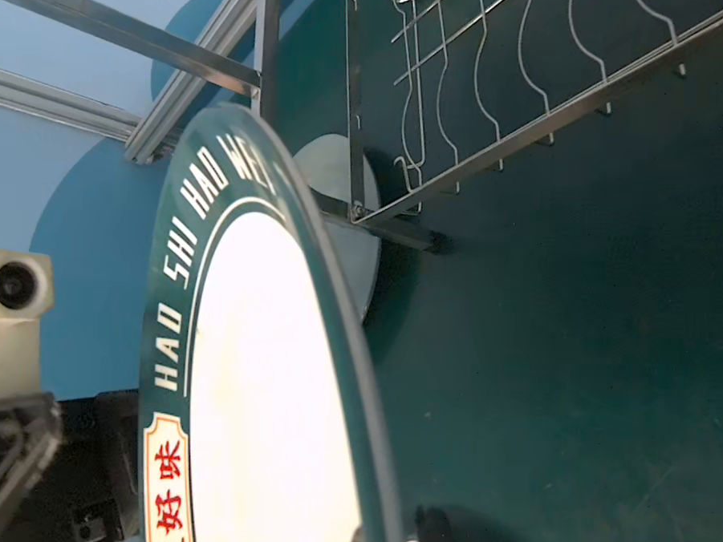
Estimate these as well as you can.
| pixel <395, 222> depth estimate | 15 inches |
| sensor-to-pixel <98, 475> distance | 10 inches |
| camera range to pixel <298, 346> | 6 inches |
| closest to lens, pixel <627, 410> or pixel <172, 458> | pixel <172, 458> |
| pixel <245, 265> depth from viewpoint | 7 inches |
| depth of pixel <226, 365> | 8 inches |
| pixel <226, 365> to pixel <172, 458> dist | 2 inches |
